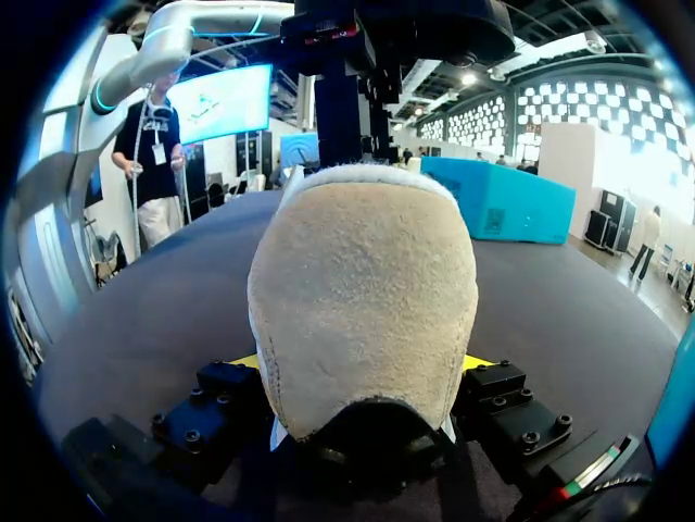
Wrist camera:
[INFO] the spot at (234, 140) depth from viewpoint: 349 cm
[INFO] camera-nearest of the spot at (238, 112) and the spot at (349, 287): the spot at (349, 287)
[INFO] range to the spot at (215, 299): 20 cm
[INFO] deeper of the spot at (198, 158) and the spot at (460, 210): the spot at (198, 158)
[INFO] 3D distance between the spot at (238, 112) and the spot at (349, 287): 210 cm
